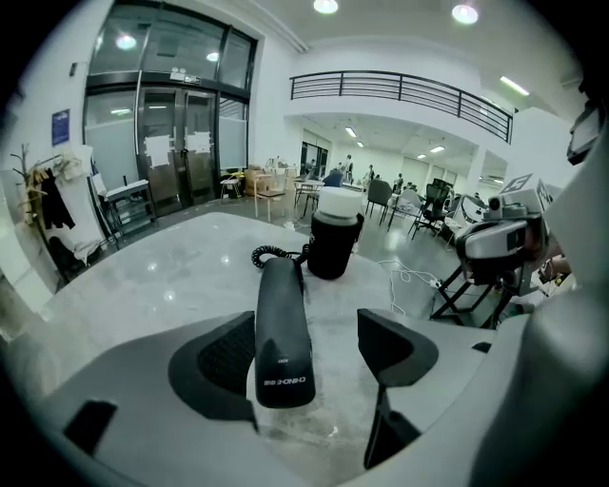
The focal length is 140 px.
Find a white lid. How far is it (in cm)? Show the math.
Location: (337, 202)
Edge pixels: (319, 198), (359, 206)
Size in pixels = √((359 − 319)² + (206 − 198)²) = 41 px
Actual size ≈ 6.7 cm
Depth = focal length × actual size / size in pixels = 140 × 6.7 / 41 = 22.9 cm
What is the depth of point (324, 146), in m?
4.213
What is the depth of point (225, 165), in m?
2.700
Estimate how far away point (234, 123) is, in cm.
240.0
